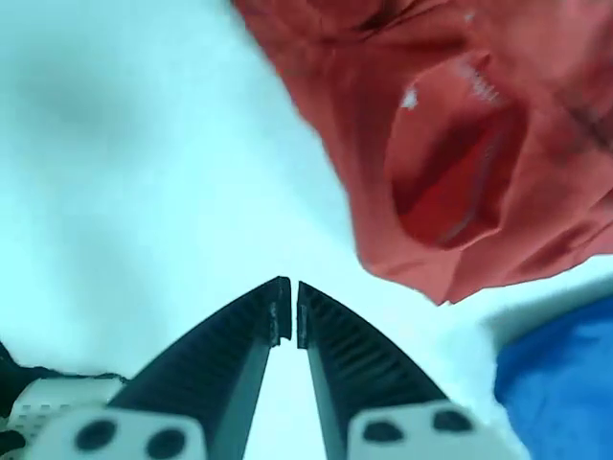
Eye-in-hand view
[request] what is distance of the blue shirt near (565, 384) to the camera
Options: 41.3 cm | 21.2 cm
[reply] 21.2 cm
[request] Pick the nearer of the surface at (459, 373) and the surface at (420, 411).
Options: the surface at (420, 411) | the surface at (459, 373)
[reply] the surface at (420, 411)
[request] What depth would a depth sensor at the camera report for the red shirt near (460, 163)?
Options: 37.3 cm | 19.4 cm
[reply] 19.4 cm
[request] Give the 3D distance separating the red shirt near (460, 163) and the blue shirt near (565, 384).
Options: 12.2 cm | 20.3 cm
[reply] 12.2 cm
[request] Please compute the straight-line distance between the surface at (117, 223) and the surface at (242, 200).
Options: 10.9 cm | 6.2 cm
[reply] 6.2 cm
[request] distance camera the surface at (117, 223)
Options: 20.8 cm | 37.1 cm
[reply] 20.8 cm
